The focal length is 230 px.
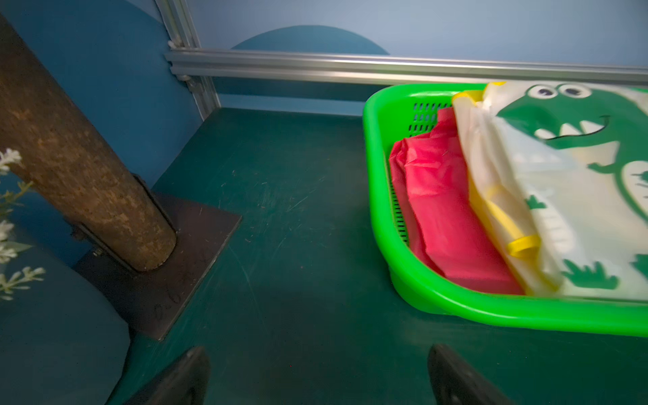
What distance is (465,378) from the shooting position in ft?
0.227

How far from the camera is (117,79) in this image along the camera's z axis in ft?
1.018

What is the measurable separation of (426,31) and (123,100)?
47.0 centimetres

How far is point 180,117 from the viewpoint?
16.72 inches

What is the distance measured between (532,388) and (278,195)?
0.982ft

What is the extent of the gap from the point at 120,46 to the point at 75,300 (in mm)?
324

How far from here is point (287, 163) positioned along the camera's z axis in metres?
0.350

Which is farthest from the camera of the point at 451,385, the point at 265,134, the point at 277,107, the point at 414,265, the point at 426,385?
the point at 277,107

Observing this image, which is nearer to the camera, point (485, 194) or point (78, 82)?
point (485, 194)

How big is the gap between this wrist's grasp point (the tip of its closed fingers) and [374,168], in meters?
0.128

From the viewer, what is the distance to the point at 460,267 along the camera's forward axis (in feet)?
0.659

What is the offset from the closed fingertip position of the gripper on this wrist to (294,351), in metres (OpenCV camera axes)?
(-0.024, 0.066, 0.103)

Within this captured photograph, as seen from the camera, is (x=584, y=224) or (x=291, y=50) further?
(x=291, y=50)

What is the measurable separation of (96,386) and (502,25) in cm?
62.2

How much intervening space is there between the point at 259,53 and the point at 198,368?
422 millimetres

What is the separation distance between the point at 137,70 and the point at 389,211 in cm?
41.7

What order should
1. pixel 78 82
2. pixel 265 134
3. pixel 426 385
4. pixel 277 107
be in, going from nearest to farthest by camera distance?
1. pixel 426 385
2. pixel 78 82
3. pixel 265 134
4. pixel 277 107

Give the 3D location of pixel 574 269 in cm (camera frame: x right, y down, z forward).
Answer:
(14.4, 3.2, 12.8)

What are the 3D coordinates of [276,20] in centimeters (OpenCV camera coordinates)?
(-7.6, -29.8, 38.0)

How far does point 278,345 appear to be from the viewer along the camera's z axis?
20.1 centimetres

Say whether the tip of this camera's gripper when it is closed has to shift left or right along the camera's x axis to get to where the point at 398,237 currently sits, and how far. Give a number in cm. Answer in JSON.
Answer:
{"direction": "right", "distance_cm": 4.9}

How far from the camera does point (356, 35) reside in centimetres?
38.2

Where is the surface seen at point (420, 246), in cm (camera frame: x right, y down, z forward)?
(10.0, 3.5, 22.8)

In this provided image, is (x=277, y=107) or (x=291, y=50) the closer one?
(x=291, y=50)

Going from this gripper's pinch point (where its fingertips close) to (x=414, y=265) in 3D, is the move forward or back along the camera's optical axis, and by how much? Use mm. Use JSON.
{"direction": "forward", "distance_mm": 37}

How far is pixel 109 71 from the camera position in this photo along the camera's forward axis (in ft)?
0.979

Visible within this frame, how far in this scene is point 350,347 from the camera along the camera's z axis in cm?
19.7
